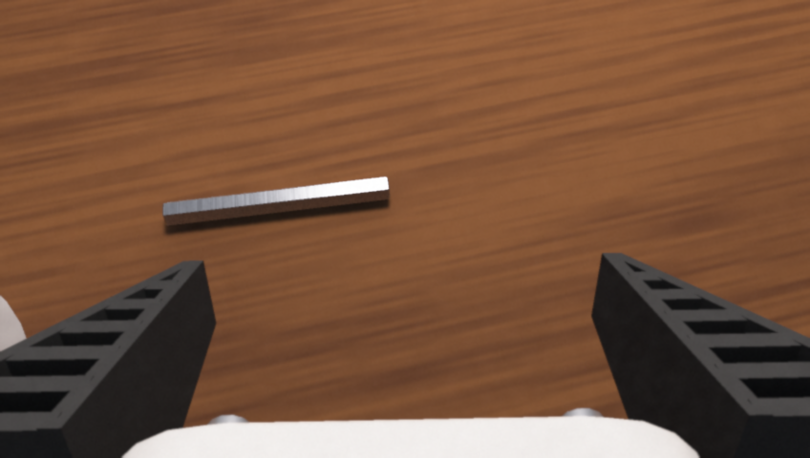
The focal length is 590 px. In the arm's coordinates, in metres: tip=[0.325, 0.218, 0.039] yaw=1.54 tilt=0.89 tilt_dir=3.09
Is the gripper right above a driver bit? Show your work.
Driver bit: at (275, 200)
Going straight down, the gripper lands at: (400, 356)
Error right in the image ~ -0.040 m
Error up in the image ~ 0.050 m
Image right, in the arm's axes = (cos(yaw), sin(yaw)) = (cos(1.54), sin(1.54)) = (0.031, 1.000)
Image up, in the arm's axes = (-sin(yaw), cos(yaw)) = (-1.000, 0.031)
Move = error right * image right + error up * image up = -0.040 * (0.031, 1.000) + 0.050 * (-1.000, 0.031) = (-0.051, -0.038) m
Target = tip + move = (0.325, 0.218) + (-0.051, -0.038) = (0.274, 0.180) m
Distance to move = sqrt((-0.051)**2 + (-0.038)**2) = 0.064 m
Lined up (within 0.02 m)? 0.064 >= 0.02, so no
